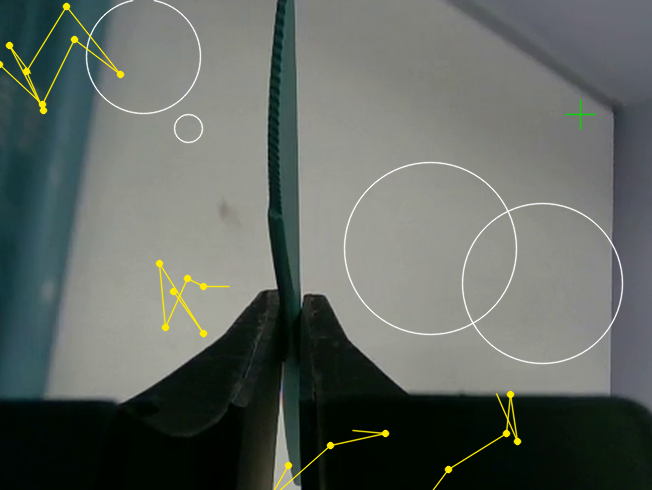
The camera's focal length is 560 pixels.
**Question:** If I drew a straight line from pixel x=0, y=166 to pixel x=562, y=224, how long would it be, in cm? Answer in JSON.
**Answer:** {"answer_cm": 62.2}

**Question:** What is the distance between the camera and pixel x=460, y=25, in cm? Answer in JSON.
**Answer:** {"answer_cm": 57.2}

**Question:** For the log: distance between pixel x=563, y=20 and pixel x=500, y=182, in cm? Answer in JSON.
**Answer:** {"answer_cm": 20.7}

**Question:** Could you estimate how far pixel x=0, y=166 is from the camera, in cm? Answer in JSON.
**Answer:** {"answer_cm": 24.4}

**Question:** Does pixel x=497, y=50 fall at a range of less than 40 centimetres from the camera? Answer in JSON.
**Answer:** {"answer": false}

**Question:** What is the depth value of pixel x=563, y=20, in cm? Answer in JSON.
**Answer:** {"answer_cm": 63.5}

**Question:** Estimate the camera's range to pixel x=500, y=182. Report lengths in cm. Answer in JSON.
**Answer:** {"answer_cm": 60.6}

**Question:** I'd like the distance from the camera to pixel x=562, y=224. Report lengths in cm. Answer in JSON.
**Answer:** {"answer_cm": 68.9}

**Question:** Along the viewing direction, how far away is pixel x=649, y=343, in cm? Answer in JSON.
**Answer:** {"answer_cm": 77.8}

